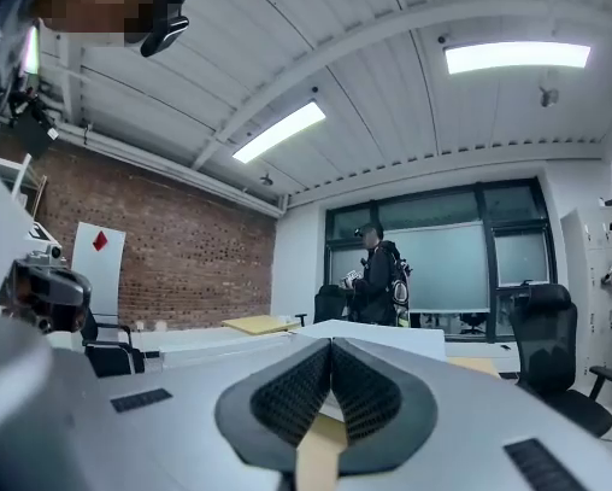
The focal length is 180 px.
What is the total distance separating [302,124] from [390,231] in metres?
2.064

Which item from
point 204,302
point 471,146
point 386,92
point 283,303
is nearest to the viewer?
point 386,92

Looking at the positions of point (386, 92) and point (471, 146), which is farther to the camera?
point (471, 146)

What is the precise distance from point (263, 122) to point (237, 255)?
217.1 centimetres

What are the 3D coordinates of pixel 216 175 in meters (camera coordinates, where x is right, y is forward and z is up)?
(-1.613, 3.053, 1.227)

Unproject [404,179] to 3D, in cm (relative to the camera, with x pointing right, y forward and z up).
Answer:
(140.5, 233.5, 98.1)

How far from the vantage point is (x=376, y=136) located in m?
1.924

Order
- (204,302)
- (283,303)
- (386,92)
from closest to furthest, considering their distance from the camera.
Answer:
(386,92) → (204,302) → (283,303)

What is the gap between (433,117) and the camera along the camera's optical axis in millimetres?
1446

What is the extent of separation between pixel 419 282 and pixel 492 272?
1.025m

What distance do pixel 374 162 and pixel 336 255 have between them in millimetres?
1716

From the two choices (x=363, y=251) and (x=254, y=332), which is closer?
(x=254, y=332)

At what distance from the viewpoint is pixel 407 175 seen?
227.3 cm

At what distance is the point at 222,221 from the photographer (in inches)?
120.08

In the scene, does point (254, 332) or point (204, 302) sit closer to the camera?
point (254, 332)

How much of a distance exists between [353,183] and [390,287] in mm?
1992

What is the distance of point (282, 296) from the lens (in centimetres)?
349.1

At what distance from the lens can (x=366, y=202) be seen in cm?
308.2

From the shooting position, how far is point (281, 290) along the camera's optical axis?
353.2 cm

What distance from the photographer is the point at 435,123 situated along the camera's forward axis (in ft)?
4.962

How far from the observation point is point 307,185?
3274mm

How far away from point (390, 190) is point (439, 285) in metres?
1.599

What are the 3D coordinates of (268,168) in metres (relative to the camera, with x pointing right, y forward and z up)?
(-0.625, 2.816, 1.224)
